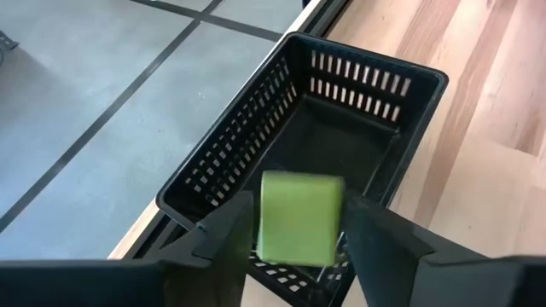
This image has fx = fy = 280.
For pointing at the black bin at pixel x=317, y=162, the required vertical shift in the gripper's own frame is down.
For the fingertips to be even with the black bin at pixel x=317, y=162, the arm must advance 9.8 cm.
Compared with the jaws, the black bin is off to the right.
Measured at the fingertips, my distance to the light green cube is 1.2 cm.
